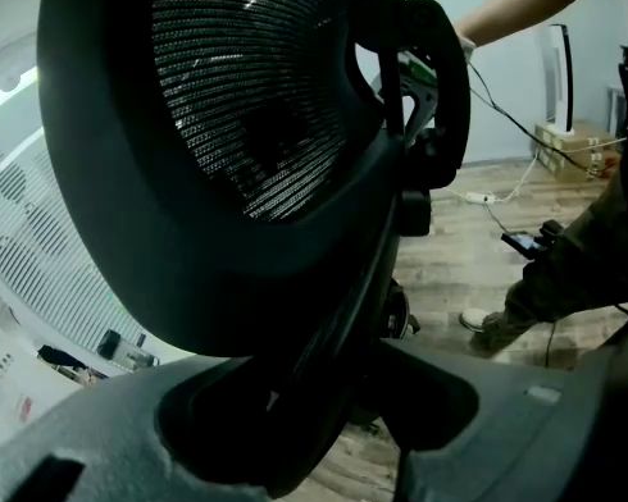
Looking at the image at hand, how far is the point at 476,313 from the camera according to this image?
0.80 m

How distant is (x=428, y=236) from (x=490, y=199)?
639 mm

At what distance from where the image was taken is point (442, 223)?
127.1cm

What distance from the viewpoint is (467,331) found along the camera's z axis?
2.539 feet

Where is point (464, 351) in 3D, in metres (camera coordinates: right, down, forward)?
(0.718, 0.485, 0.722)

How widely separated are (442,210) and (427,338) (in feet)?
3.35

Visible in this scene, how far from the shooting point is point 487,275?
876 millimetres

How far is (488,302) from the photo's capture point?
0.79 metres

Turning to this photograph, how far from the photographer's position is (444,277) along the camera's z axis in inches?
40.04

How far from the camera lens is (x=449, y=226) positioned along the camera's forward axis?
4.028ft

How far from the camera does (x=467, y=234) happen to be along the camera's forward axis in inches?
43.53

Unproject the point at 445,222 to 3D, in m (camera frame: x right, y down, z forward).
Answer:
(0.978, -0.215, 1.265)

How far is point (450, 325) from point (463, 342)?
0.353ft

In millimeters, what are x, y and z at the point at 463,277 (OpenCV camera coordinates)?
(867, 155, 952)

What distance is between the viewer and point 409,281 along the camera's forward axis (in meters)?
1.12

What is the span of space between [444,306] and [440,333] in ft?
0.51
